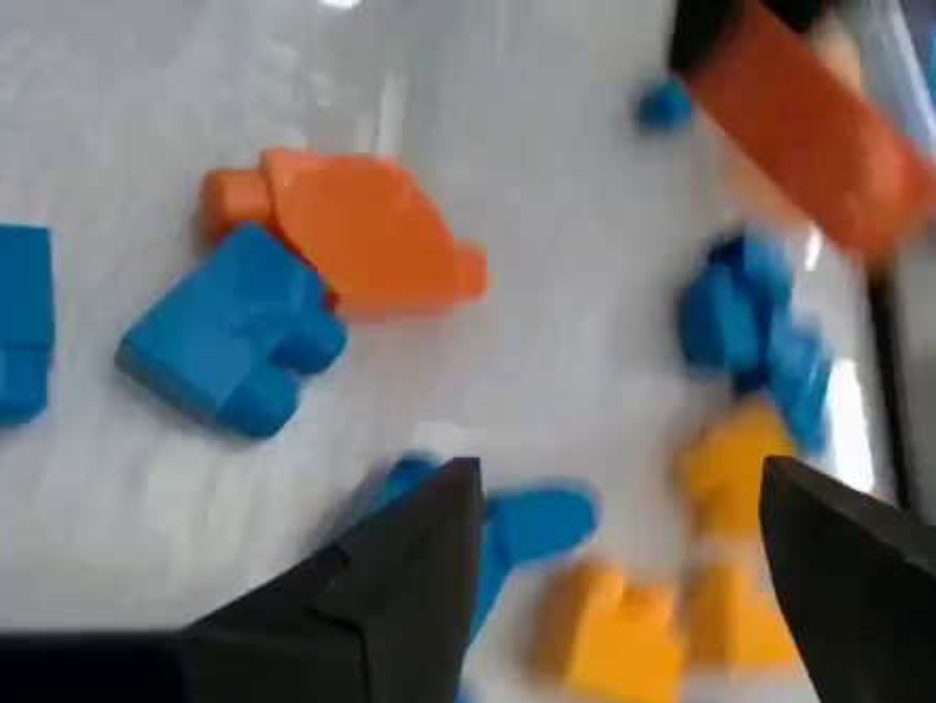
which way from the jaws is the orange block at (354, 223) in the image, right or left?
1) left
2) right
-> 1
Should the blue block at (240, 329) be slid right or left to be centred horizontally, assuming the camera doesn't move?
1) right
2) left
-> 1
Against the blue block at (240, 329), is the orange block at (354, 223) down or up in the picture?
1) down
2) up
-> 2
